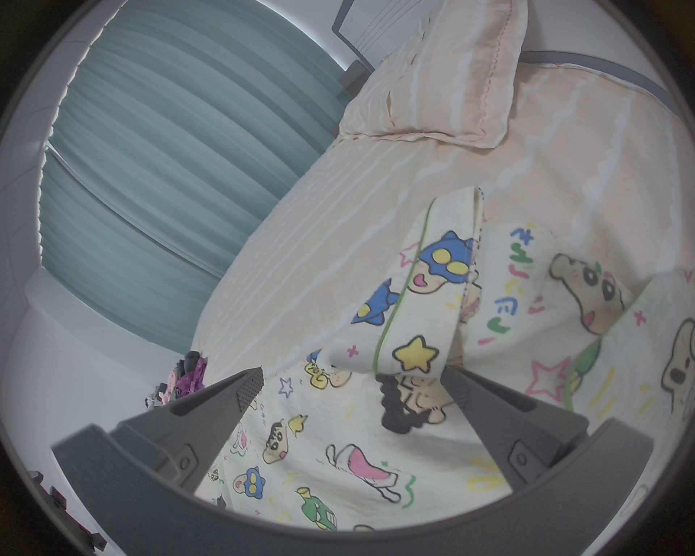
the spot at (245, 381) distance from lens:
2.9 in
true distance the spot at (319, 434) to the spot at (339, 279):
6.0 in
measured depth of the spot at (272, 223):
28.3 in
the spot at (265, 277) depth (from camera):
16.3 in
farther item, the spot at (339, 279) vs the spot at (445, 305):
The spot at (339, 279)
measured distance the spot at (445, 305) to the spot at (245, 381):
4.4 in
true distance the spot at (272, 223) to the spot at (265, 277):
15.5 in
